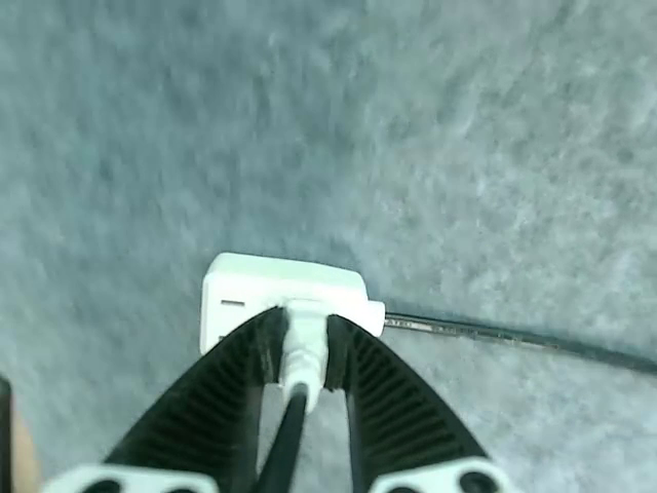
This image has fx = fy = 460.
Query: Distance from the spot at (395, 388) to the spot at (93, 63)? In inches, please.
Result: Roughly 5.1 inches.
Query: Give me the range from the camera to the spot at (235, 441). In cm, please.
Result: Depth: 8.7 centimetres.
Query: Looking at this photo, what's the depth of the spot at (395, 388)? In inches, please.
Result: Its depth is about 3.9 inches.
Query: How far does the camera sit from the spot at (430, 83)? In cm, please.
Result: I'd say 14.2 centimetres.
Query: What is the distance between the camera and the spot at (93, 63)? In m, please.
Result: The depth is 0.142 metres.
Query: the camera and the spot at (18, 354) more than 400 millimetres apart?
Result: no
